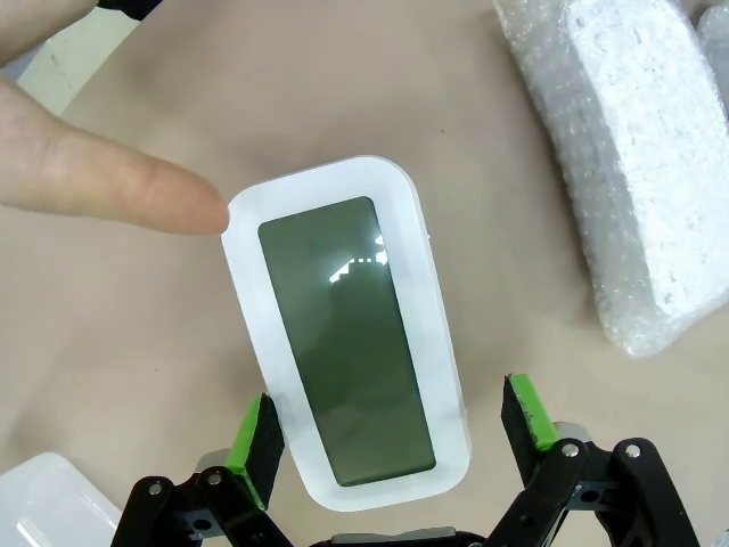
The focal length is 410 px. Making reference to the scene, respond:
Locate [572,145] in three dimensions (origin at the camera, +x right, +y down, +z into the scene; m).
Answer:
(0.084, -0.054, 0.146)

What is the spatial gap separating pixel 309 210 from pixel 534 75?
111 millimetres

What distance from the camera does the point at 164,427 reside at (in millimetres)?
201

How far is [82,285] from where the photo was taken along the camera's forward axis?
18.8 cm

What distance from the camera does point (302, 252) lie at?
13.7 cm

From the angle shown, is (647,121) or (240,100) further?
(240,100)

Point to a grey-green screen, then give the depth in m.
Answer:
[347, 336], 0.142 m

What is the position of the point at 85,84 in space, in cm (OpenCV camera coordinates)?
(-15.1, -10.5, 17.0)

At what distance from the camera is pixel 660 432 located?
0.199 meters

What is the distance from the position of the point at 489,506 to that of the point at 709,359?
0.167 metres

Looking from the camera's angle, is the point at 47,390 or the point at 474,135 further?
the point at 47,390

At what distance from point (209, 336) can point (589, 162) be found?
0.187 m

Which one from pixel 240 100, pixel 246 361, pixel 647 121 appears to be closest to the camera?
pixel 647 121

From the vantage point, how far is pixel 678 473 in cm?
20.5

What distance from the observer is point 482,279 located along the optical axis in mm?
184

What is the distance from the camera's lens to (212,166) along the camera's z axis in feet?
0.583

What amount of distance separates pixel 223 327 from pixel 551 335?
161mm

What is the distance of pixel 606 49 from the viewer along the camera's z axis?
0.380ft
